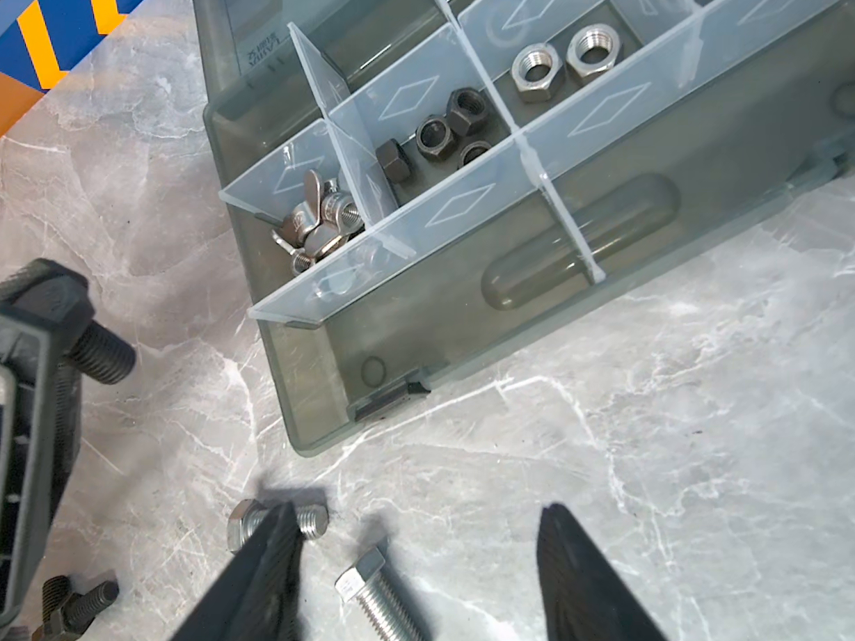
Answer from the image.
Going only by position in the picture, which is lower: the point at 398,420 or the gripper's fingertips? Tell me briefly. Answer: The gripper's fingertips are lower in the picture.
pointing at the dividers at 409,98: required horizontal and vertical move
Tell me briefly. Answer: Approximately 1 millimeter left and 50 millimeters up.
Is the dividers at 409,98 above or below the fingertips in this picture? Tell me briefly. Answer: In the picture, the dividers at 409,98 is above the fingertips.
